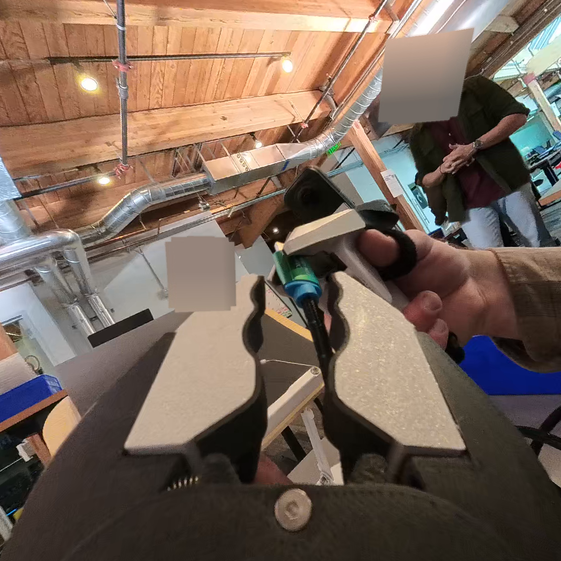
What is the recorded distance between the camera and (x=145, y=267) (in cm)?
461.7

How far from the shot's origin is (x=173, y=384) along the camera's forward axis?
75 mm

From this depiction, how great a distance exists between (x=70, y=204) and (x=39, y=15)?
2.384m

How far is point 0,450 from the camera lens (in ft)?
13.809

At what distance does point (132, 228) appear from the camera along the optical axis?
159.09 inches

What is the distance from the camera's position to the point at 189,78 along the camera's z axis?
10.720 ft

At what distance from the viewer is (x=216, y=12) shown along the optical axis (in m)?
2.380

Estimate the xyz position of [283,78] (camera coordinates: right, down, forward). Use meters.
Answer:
(0.050, -2.564, 4.048)

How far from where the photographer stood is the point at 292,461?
82.25 inches

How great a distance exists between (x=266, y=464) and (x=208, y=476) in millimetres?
301

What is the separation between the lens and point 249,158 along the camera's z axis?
12.917ft

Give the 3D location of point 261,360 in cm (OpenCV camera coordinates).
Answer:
(-2.6, 11.7, 42.7)

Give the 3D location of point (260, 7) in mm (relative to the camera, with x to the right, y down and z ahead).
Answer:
(-147, -2186, 2599)

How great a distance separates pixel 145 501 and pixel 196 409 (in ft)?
0.070

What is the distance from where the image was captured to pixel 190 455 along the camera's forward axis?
6.0 cm

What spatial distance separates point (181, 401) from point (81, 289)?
4.473 meters

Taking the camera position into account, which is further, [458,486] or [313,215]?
[313,215]

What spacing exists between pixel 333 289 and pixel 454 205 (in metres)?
2.180

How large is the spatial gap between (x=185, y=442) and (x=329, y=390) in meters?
0.034

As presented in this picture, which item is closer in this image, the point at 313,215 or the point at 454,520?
the point at 454,520

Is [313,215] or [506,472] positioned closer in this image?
[506,472]
